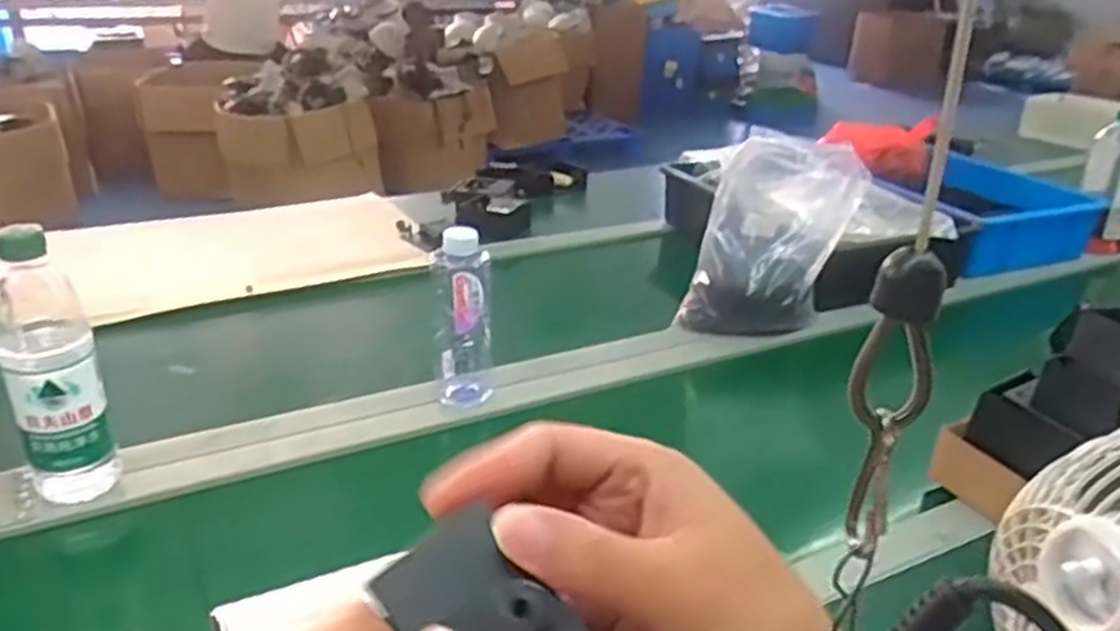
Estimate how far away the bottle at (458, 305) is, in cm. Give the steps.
Endpoints: (460, 225), (463, 407)
Physical size ≈ 17.7 cm
Apparent size = √((463 - 460)² + (407 - 225)²) = 182 px
Focal length ≈ 850 px
Distance = focal length × physical size / apparent size = 850 × 17.7 / 182 = 82.7 cm
